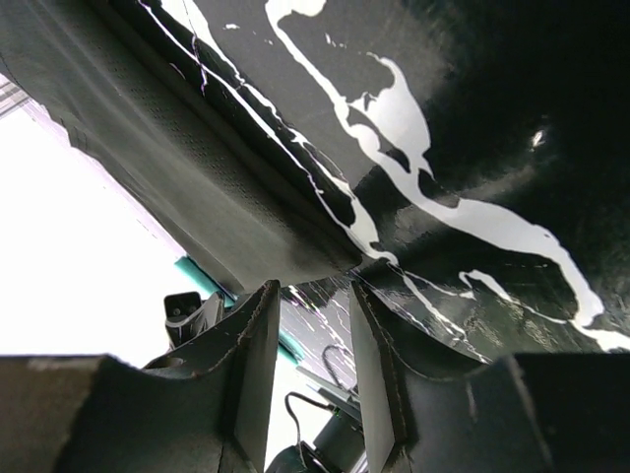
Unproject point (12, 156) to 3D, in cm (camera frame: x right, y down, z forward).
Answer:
(-55.4, -15.3, 68.8)

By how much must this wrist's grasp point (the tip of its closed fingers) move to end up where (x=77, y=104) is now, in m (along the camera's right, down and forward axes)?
(-0.129, -0.093, 0.058)

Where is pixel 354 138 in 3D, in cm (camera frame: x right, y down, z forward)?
(0.8, -2.2, 8.4)

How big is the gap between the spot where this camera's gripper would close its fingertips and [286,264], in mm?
18

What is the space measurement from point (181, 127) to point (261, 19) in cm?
5.8

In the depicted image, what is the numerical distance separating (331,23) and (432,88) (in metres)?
0.021

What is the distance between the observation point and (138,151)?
0.187 metres

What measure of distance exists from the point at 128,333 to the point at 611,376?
79.9cm

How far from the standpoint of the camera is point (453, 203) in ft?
0.255

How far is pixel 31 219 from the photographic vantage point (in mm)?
687

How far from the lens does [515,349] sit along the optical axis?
0.338 feet

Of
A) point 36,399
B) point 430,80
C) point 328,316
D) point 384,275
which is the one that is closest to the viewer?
point 36,399

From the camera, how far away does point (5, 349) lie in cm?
65.2

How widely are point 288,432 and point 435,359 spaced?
0.815 metres

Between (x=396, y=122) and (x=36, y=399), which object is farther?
(x=396, y=122)

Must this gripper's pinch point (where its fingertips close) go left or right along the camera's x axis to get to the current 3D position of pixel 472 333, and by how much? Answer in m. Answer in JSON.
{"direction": "right", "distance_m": 0.047}

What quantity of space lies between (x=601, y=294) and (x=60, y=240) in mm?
819

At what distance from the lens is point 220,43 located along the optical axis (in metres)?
0.094

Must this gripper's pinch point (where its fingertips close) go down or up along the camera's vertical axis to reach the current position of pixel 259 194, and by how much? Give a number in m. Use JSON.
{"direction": "up", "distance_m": 0.034}

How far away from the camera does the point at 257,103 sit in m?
0.102

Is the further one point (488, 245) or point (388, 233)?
point (388, 233)

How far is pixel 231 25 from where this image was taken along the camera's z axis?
0.085 m

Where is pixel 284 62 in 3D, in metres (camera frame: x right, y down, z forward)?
(-0.007, -0.038, 0.082)

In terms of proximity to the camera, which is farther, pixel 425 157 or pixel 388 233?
pixel 388 233

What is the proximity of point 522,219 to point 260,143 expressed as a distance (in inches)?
3.09

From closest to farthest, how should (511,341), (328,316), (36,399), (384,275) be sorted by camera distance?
(36,399)
(511,341)
(384,275)
(328,316)

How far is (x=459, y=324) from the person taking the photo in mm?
116
